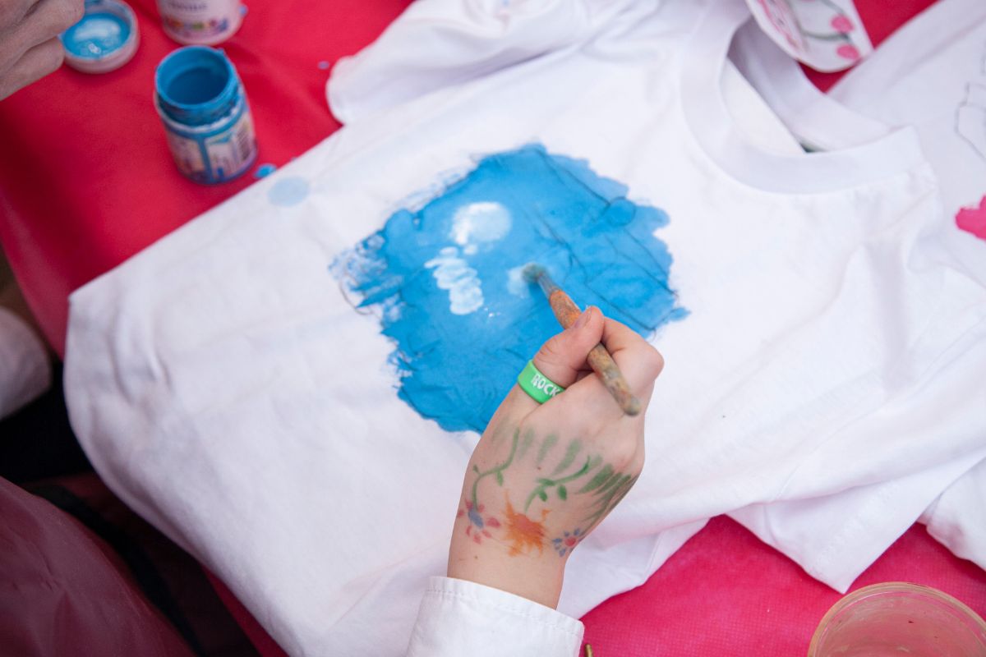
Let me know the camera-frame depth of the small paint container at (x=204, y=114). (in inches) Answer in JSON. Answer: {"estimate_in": 21.6}
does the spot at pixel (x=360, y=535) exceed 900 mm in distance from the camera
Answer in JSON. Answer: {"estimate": false}
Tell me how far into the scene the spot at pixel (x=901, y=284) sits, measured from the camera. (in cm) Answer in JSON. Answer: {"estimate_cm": 51.1}
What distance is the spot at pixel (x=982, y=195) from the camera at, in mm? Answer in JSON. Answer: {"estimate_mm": 571}
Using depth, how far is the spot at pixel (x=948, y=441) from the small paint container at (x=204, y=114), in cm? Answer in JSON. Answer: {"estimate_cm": 36.1}
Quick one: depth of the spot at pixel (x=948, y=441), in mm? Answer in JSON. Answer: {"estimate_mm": 486}
